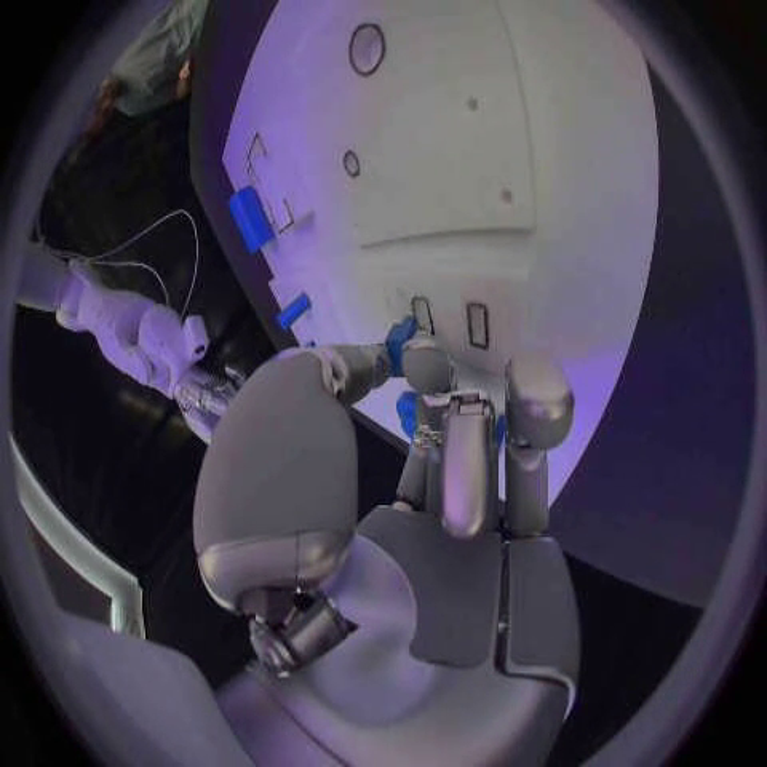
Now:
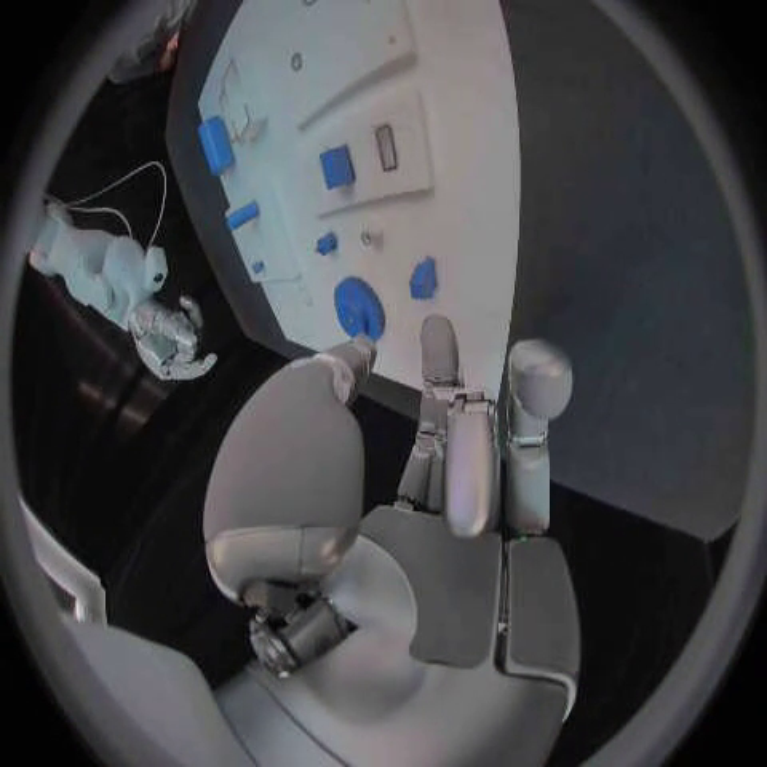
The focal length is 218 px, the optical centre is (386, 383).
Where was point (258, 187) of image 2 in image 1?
[308, 279]
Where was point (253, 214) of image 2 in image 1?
[304, 308]
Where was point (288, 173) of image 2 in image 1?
[347, 285]
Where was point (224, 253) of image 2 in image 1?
[268, 307]
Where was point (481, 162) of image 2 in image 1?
[576, 368]
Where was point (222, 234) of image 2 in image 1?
[266, 292]
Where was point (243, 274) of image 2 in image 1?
[290, 331]
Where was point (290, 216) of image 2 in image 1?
[349, 322]
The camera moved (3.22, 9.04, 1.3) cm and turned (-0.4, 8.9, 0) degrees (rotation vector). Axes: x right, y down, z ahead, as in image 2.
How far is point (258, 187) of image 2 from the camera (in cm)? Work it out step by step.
Same point in image 1: (308, 279)
Lens distortion: too large to triangulate
Depth by eye ≈ 18.6 cm
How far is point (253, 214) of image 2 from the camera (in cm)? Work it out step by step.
Same point in image 1: (304, 308)
Lens distortion: too large to triangulate
Depth by eye ≈ 19.1 cm
